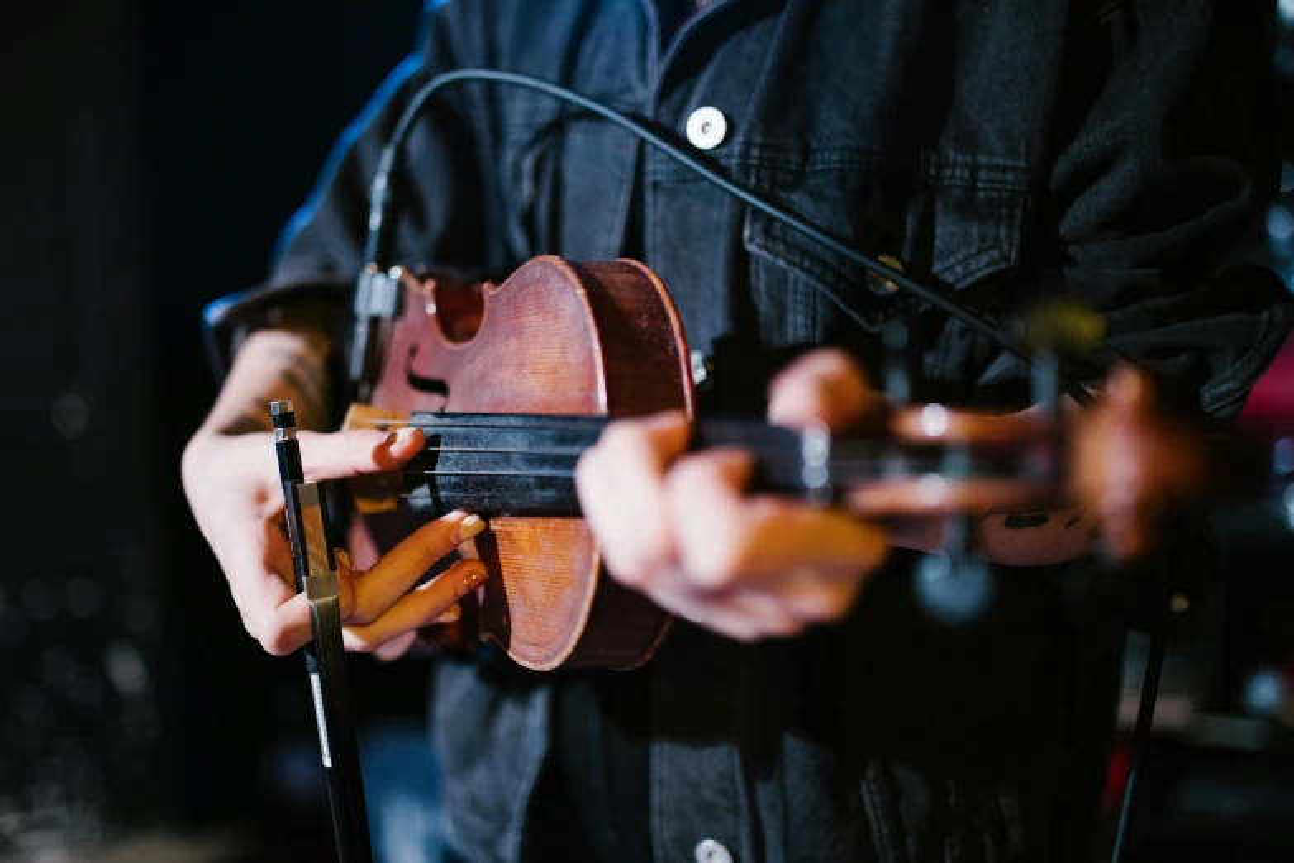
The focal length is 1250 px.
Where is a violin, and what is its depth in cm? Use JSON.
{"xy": [637, 362], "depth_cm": 40.1}
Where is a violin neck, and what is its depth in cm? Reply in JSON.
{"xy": [556, 448], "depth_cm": 40.3}
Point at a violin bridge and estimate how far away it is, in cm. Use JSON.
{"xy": [371, 485], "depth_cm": 51.3}
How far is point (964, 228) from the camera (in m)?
0.485
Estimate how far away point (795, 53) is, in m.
0.499
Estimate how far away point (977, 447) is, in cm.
33.5
